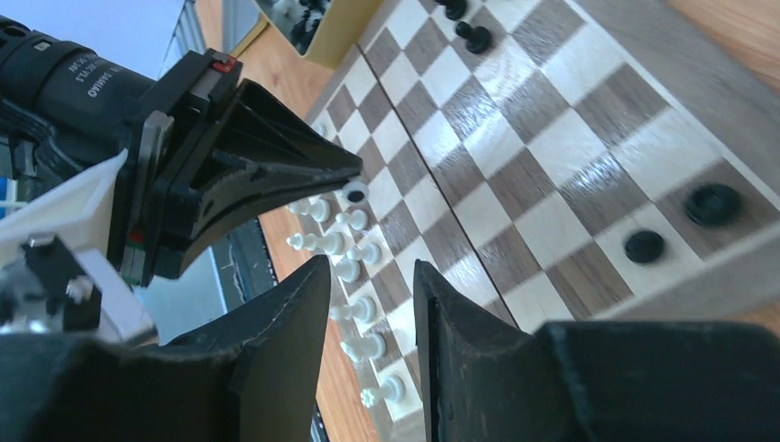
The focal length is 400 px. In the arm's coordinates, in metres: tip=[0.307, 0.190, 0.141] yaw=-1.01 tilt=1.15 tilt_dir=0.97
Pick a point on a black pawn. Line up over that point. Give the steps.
Black pawn: pixel (643, 248)
Spot straight below the gripper: (497, 265)
Offset right in the image: about 0.074 m
Offset up in the image: about 0.007 m
Image right, in the arm's axes = (cos(yaw), sin(yaw)) = (cos(-1.01), sin(-1.01)) = (0.532, -0.847)
Image up, in the arm's axes = (-sin(yaw), cos(yaw)) = (0.847, 0.532)
Move = offset right * image right + offset up * image up = 0.074 * (0.532, -0.847) + 0.007 * (0.847, 0.532) = (0.045, -0.059) m
Target = tip + move = (0.307, 0.190) + (0.045, -0.059) = (0.352, 0.131) m
Distance to move = sqrt(0.045^2 + (-0.059)^2) = 0.074 m
Already lined up (within 0.02 m)? 0.074 >= 0.02, so no
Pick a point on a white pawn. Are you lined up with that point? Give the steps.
White pawn: pixel (356, 220)
Spot straight below the gripper: (497, 265)
Offset right in the image: about -0.113 m
Offset up in the image: about 0.034 m
Image right, in the arm's axes = (cos(yaw), sin(yaw)) = (cos(-1.01), sin(-1.01)) = (0.532, -0.847)
Image up, in the arm's axes = (-sin(yaw), cos(yaw)) = (0.847, 0.532)
Move = offset right * image right + offset up * image up = -0.113 * (0.532, -0.847) + 0.034 * (0.847, 0.532) = (-0.031, 0.114) m
Target = tip + move = (0.307, 0.190) + (-0.031, 0.114) = (0.276, 0.304) m
Distance to move = sqrt((-0.031)^2 + 0.114^2) = 0.118 m
Lined up (within 0.02 m)? 0.118 >= 0.02, so no
